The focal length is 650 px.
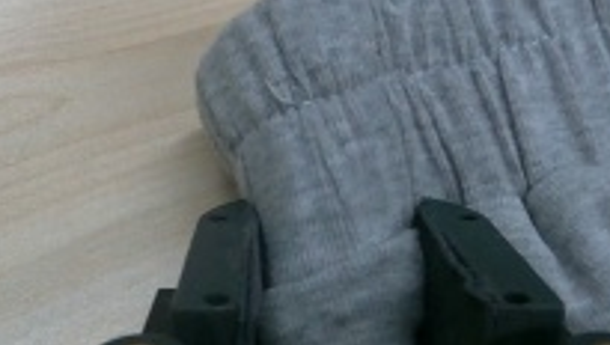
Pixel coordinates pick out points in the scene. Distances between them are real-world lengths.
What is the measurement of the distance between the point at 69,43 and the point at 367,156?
0.072 meters

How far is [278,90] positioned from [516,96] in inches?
1.79

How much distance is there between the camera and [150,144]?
12.8cm

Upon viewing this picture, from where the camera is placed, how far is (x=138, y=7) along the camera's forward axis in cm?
14.4

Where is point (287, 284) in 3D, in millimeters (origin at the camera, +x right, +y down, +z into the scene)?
(-3, 16, 90)

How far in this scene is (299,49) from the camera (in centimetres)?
10.5

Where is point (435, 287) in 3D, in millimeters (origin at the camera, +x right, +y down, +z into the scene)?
(17, 15, 86)

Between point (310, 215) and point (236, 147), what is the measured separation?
0.018 m

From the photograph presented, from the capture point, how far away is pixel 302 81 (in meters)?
0.103

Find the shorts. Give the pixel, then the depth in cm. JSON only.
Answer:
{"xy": [549, 75], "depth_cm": 12.4}

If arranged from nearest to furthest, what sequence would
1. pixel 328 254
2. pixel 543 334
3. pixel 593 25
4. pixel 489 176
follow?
pixel 543 334 < pixel 328 254 < pixel 489 176 < pixel 593 25

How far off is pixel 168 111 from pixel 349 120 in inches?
1.80

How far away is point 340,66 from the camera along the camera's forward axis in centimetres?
10.5

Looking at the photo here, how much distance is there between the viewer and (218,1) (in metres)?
0.151

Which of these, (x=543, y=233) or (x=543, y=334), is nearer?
(x=543, y=334)

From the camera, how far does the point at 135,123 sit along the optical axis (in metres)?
0.129

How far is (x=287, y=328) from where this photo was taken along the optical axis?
0.087m

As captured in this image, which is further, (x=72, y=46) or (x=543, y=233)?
(x=72, y=46)
